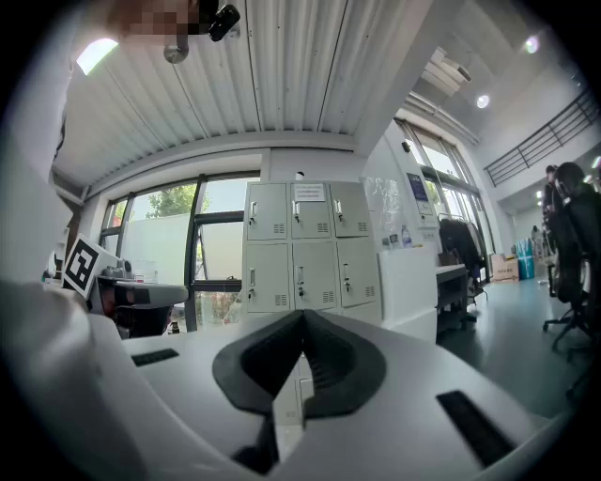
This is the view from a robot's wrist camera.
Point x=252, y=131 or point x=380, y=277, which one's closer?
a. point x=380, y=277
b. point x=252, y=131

a

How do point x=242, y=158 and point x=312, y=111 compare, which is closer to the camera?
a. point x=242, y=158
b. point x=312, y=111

b

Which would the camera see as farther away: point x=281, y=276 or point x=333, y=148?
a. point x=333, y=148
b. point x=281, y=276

a

